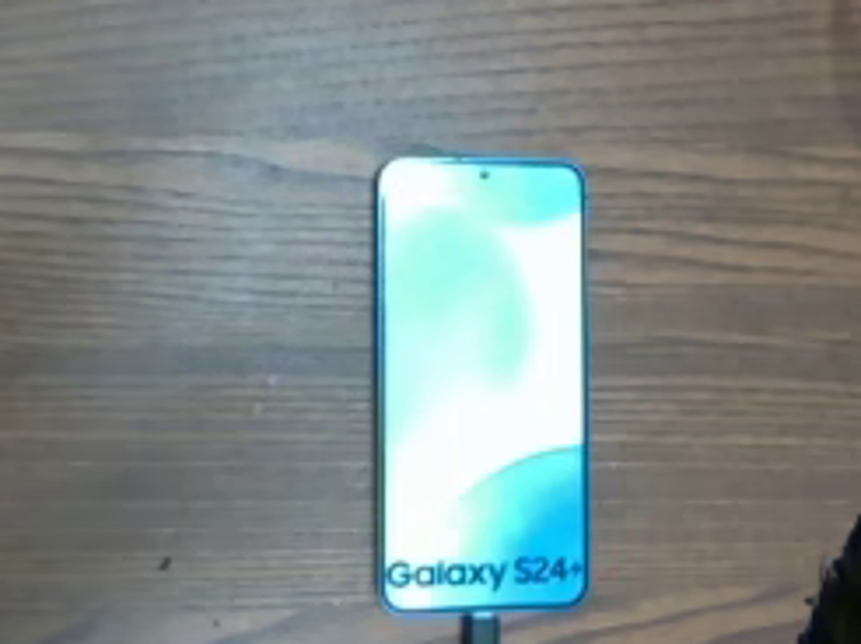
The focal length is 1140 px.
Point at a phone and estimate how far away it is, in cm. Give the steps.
Location: (481, 218)
Endpoints: (479, 158), (485, 609)
Size in pixels = √((485 - 479)² + (609 - 158)²) = 451 px
Actual size ≈ 15.7 cm
Depth = focal length · actual size / size in pixels = 1140 · 15.7 / 451 = 39.7 cm
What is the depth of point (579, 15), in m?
0.42
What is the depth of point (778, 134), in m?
0.43
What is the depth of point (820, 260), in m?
0.43
